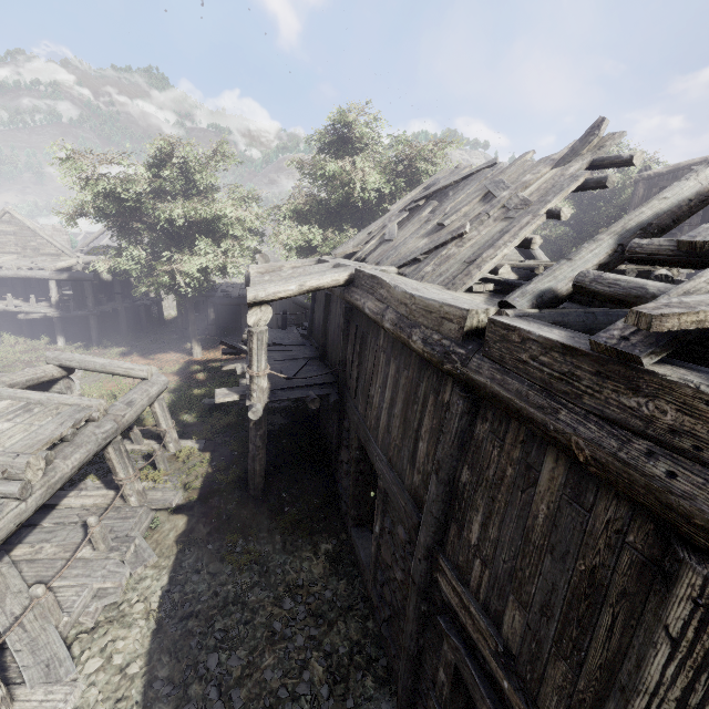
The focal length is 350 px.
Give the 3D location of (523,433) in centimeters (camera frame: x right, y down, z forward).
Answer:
(150, 70, 315)

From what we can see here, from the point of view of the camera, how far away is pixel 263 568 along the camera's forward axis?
8094 millimetres

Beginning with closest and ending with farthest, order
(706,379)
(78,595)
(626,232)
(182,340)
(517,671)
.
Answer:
1. (706,379)
2. (517,671)
3. (626,232)
4. (78,595)
5. (182,340)

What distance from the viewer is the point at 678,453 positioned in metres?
1.99

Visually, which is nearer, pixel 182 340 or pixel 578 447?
pixel 578 447

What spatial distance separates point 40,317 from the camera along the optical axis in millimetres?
22922

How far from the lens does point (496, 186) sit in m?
8.09

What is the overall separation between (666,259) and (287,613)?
8494 millimetres

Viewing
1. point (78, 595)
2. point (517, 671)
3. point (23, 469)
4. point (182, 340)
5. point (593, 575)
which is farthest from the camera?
point (182, 340)

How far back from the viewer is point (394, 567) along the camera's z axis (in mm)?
5684

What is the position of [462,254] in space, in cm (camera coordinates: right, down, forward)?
(210, -195, 689)

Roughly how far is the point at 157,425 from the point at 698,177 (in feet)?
40.2

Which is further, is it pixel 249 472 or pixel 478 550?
pixel 249 472

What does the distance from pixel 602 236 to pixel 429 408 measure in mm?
2826

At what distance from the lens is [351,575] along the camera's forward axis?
8148 millimetres

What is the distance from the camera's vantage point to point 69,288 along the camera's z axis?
1335 inches

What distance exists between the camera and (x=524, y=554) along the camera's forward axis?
3.09 m

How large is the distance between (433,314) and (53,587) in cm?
816

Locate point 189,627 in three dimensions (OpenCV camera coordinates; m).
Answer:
(-3.22, 5.35, 6.95)

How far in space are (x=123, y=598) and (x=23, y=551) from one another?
2153 mm

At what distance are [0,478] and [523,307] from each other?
756 centimetres

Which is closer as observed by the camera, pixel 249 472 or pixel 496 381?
pixel 496 381

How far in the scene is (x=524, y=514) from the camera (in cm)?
309
